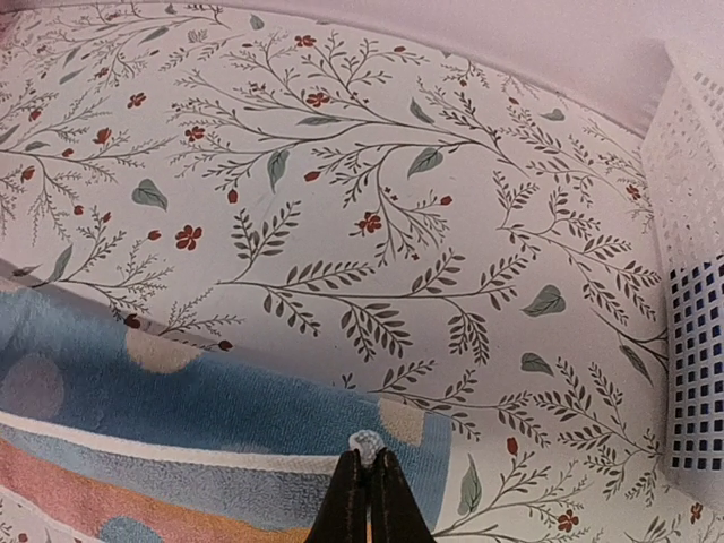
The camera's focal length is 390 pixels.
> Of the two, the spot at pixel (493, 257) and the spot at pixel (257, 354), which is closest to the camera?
I'd say the spot at pixel (257, 354).
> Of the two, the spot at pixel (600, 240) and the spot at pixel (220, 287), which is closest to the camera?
I'd say the spot at pixel (220, 287).
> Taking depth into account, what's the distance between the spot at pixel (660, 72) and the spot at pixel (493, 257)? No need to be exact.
They're about 250mm apart.
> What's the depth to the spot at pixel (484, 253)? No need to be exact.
It's about 223mm away.
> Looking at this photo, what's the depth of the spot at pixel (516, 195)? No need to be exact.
241mm or so.
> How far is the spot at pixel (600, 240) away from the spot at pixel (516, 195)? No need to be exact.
Best guess: 70mm.
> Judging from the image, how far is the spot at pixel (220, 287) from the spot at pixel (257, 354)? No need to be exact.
Just about 43mm.
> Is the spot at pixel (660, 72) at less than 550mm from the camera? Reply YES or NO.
YES
